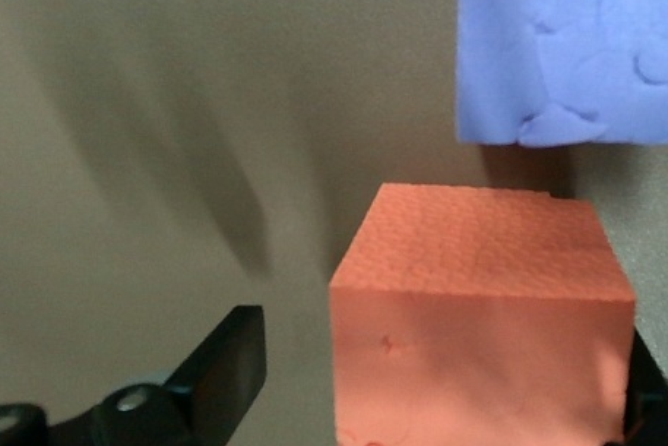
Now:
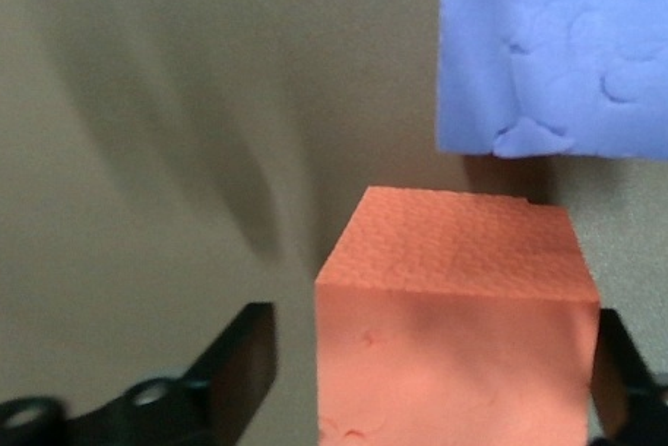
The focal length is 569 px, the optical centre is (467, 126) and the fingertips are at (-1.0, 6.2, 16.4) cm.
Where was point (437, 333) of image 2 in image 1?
[459, 337]
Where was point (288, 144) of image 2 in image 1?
[297, 141]
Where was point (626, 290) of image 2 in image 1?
[655, 287]
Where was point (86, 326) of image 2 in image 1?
[83, 340]
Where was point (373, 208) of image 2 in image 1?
[388, 205]
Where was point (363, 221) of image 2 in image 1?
[378, 219]
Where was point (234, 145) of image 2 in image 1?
[240, 144]
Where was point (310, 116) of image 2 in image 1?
[320, 111]
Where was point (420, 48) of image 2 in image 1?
[434, 37]
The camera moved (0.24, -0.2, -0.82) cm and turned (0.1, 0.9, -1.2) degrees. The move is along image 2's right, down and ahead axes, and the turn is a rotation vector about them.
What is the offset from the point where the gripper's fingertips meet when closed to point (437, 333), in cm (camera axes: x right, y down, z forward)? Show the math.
Same point in image 1: (459, 337)
Lens distortion: small
Corrected for the turn = (459, 337) rotated by (-0.1, -0.9, 1.2) degrees = (446, 338)
Parallax in x = 446 - 437 = 9 px, too small to triangulate
Depth: about 11.7 cm
Right of the camera = (x - centre x) * depth / focal length = (437 - 467) * 11.7 / 569 = -0.6 cm
Down from the camera = (y - centre y) * depth / focal length = (333 - 126) * 11.7 / 569 = 4.3 cm
Offset = (right, down, depth) - fingertips = (-0.6, 4.3, 11.7) - (-1.0, 6.2, 16.4) = (0.4, -1.9, -4.7) cm
Between the fingers? no
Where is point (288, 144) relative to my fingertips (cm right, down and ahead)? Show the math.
Same point in image 1: (297, 141)
Lens distortion: small
Corrected for the turn = (297, 141) rotated by (-0.1, -0.9, 1.2) degrees = (287, 138)
Parallax in y = 138 - 144 = -6 px, too small to triangulate
Depth: about 17.0 cm
Right of the camera = (x - centre x) * depth / focal length = (288 - 467) * 17.0 / 569 = -5.3 cm
Down from the camera = (y - centre y) * depth / focal length = (144 - 126) * 17.0 / 569 = 0.5 cm
Offset = (right, down, depth) - fingertips = (-5.3, 0.5, 17.0) - (-1.0, 6.2, 16.4) = (-4.3, -5.7, 0.6) cm
Between the fingers? no
